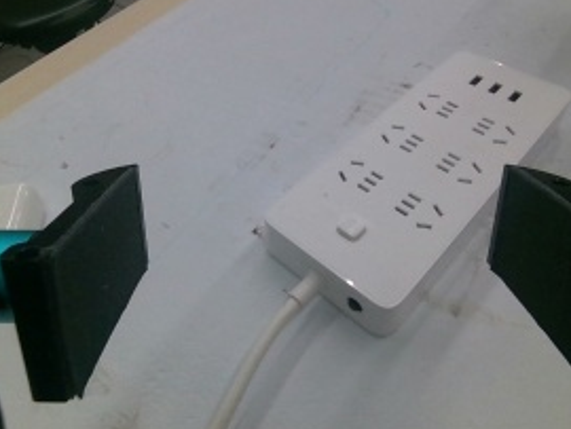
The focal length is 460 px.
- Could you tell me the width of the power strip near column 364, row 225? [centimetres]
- approximately 8.5 centimeters
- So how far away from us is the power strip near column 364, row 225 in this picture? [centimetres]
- approximately 24.3 centimeters
